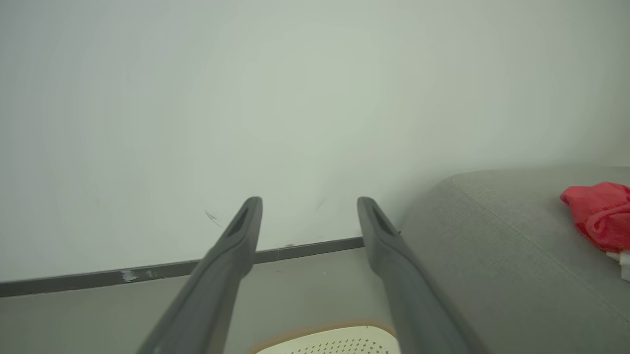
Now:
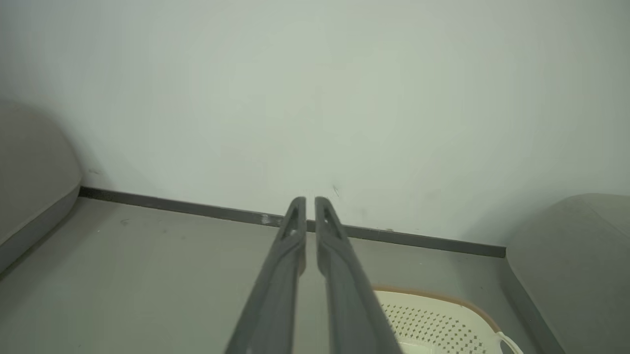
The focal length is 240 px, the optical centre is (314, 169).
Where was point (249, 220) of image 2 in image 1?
[108, 282]
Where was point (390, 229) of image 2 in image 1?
[290, 244]
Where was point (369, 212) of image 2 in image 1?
[262, 234]
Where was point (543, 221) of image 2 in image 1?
[427, 208]
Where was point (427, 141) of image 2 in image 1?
[306, 146]
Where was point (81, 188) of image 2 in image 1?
out of view
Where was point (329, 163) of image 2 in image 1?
[195, 191]
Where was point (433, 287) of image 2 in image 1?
[342, 296]
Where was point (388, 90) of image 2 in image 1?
[245, 93]
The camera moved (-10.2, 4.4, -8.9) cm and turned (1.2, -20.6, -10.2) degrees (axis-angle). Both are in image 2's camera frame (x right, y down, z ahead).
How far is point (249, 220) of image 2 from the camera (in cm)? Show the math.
In image 1: (108, 282)
Lens distortion: too large to triangulate
Depth by eye ≈ 75.7 cm
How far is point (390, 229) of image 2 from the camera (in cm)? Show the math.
In image 1: (290, 244)
Lens distortion: small
Without the rotation = (290, 244) rotated by (-1.2, 20.6, 10.2) degrees = (363, 253)
Shift in x = 363 − 390 = -27 px
Pixels from centre = 363 − 314 = 49 px
Depth = (focal length × move right − pixels from centre × move ahead) ÷ shift = (240 × (-10.2) − 49 × (-8.9)) ÷ (-27) = (-2448 − (-436.1)) ÷ (-27) = -2011.9 ÷ (-27) = 74.5 cm
